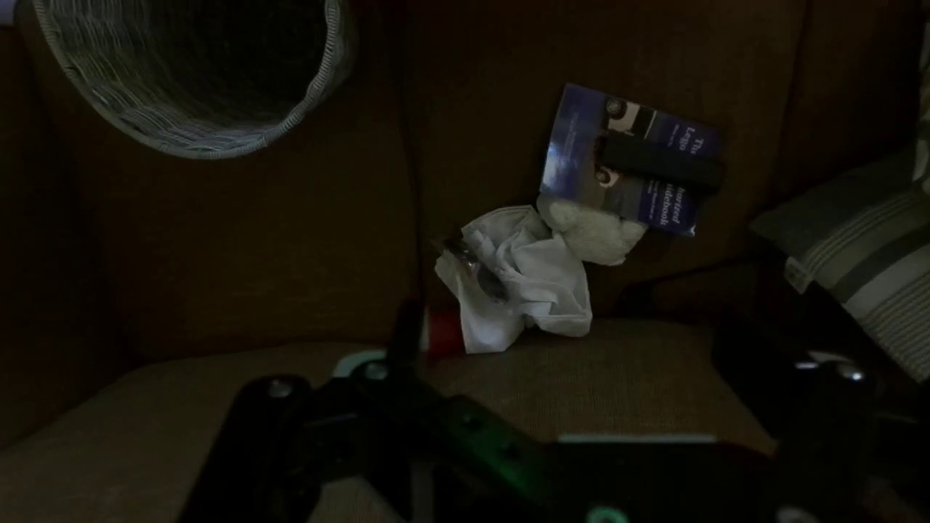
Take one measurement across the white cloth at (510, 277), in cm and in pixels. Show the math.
Real size ≈ 18.3 cm
Endpoints: (498, 209), (521, 331)
Size in the image = √((521 − 498)² + (331 − 209)²) = 124 px
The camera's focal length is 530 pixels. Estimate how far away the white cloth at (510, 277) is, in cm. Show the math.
Depth = focal length × real size / size in the image = 530 × 18.3 / 124 = 78.2 cm
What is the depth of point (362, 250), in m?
0.833
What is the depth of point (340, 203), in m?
0.811
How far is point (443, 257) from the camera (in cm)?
82.2
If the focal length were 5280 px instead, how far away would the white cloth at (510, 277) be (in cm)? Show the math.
Depth = focal length × real size / size in the image = 5280 × 18.3 / 124 = 779.2 cm
